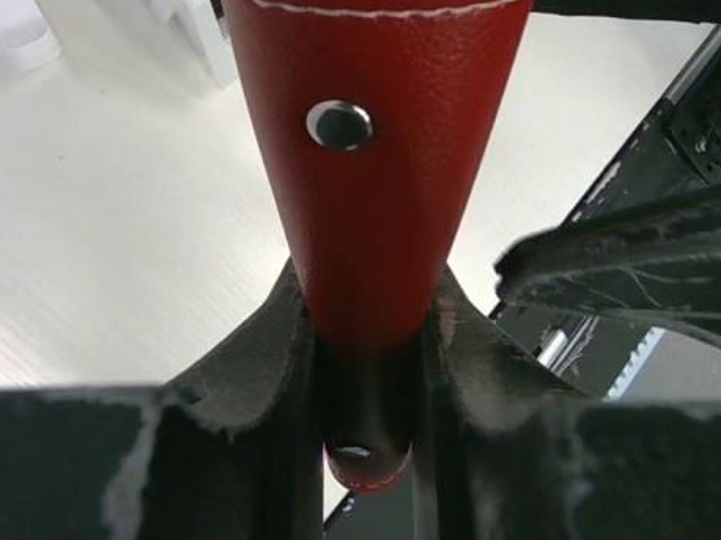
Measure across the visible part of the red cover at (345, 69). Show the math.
True size ≈ 2.9 cm
Edge pixels: (244, 94), (522, 26)
Size in pixels = √((522 − 244)² + (94 − 26)²) = 286 px
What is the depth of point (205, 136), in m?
0.409
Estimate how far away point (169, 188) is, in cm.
39.8
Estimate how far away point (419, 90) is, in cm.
6.6
